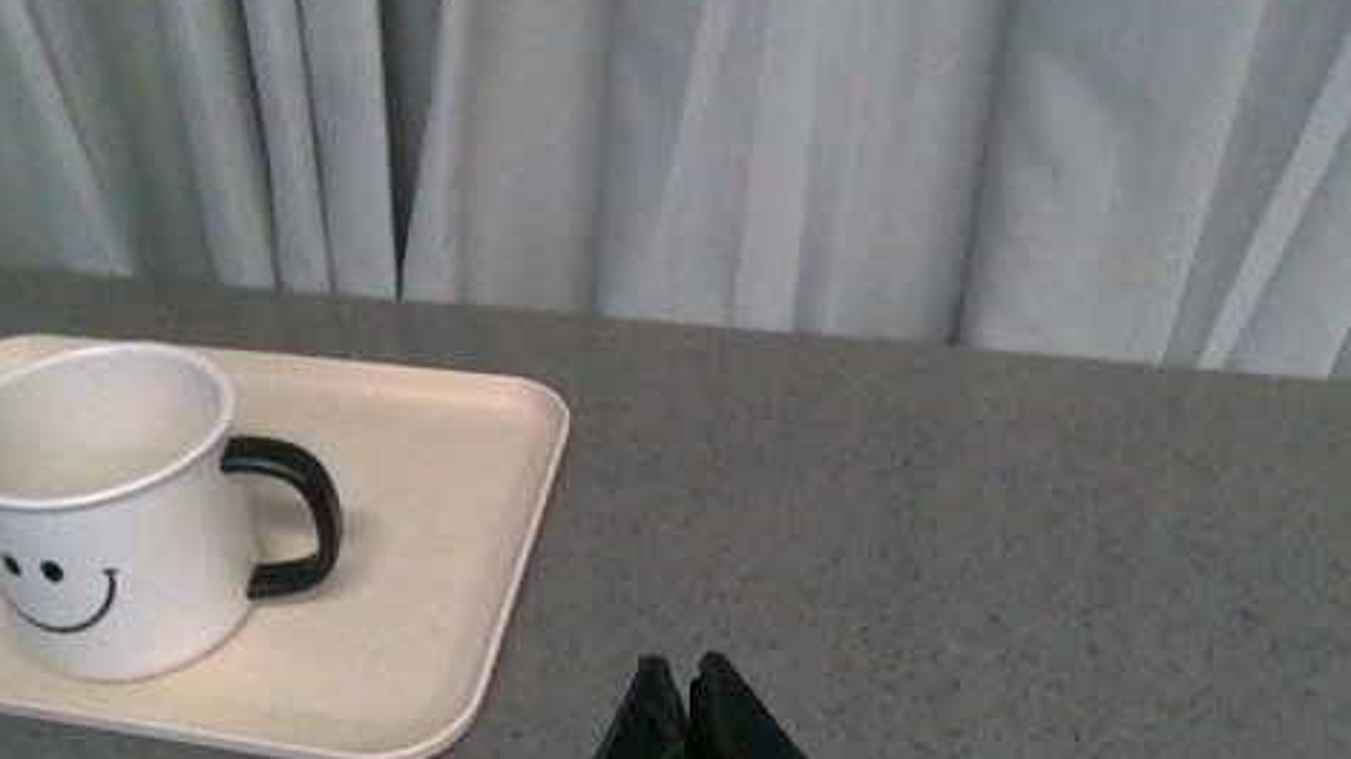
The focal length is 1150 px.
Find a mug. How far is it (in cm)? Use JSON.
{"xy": [90, 461], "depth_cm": 42.8}
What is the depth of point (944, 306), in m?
0.611
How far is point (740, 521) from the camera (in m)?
0.479
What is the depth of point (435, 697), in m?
0.397
